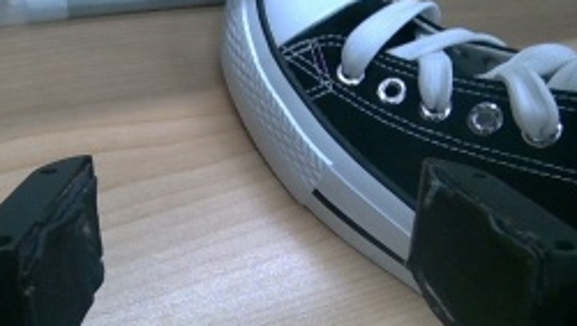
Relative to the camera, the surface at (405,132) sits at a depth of 6.9 in.
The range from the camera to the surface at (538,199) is 6.1 in.
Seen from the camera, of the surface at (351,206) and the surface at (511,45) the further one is the surface at (511,45).
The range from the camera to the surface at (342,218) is 7.1 in.
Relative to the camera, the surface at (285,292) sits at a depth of 6.7 in.
